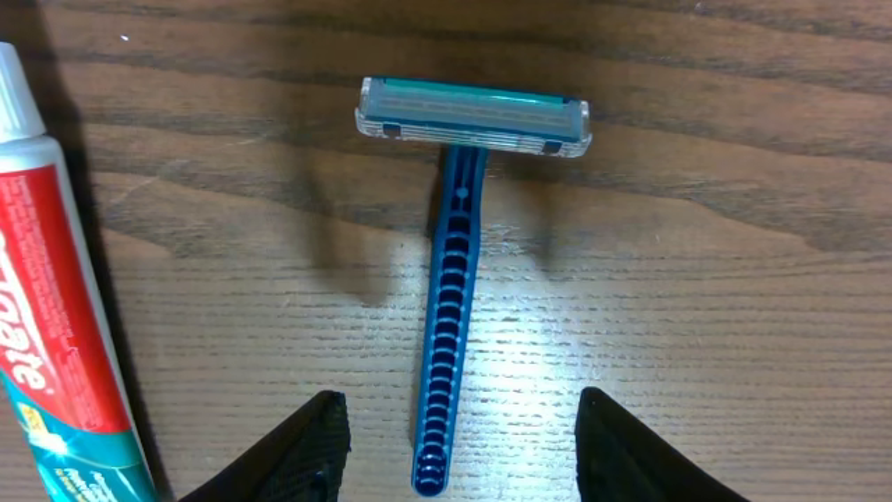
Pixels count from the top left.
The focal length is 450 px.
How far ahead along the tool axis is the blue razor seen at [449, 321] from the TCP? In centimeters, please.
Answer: 2.0 cm more.
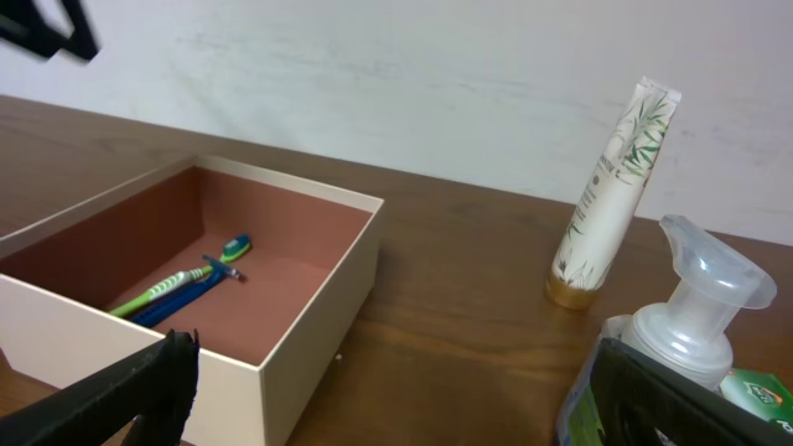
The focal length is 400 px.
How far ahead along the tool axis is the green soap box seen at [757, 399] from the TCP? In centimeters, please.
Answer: 13.8 cm more.
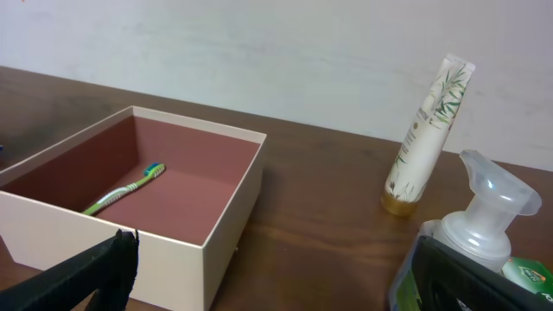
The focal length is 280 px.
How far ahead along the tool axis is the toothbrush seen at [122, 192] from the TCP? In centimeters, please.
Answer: 22.4 cm more.
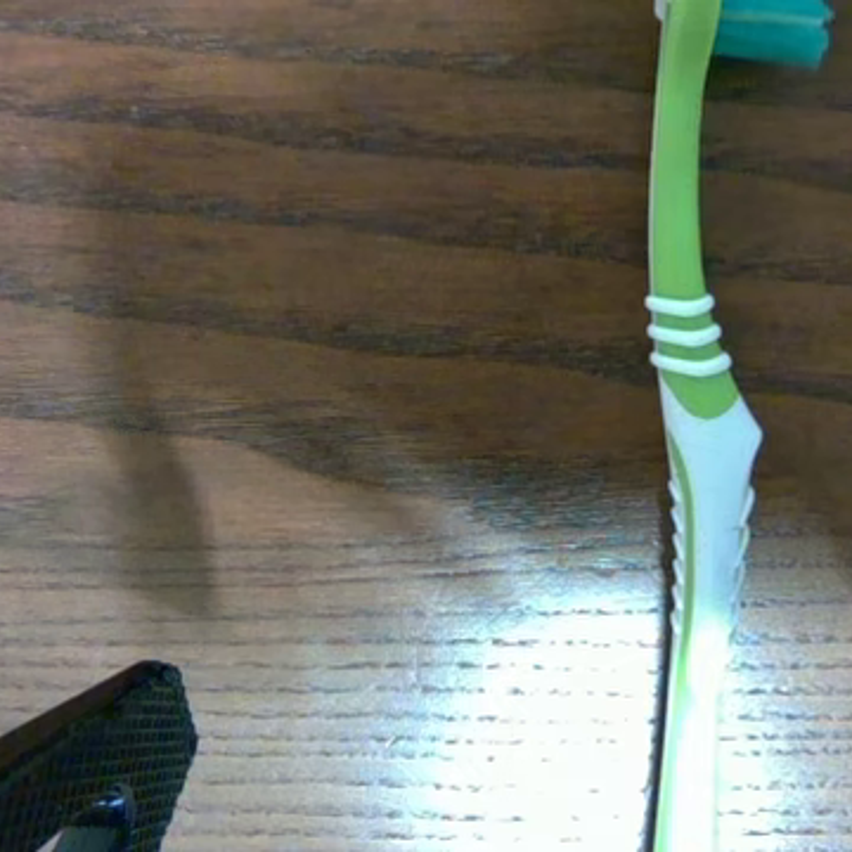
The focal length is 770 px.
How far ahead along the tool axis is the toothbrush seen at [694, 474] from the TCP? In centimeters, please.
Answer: 1.4 cm more.
